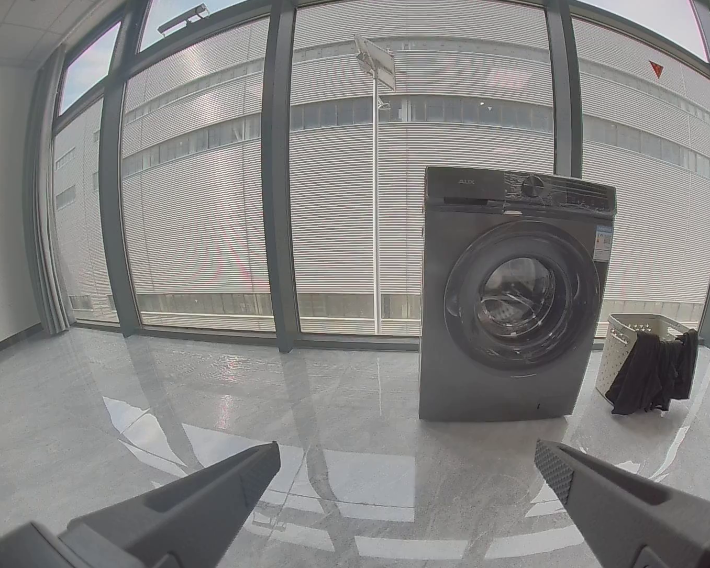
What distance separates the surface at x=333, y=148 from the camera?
~135.5 cm.
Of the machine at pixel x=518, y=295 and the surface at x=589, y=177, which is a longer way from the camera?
The surface at x=589, y=177.
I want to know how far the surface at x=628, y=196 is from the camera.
~101.8 cm.
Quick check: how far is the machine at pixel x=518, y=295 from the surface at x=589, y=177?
~96.7 cm.
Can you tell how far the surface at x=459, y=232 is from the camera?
~69.0 cm.
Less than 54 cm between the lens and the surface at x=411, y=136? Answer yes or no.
No.
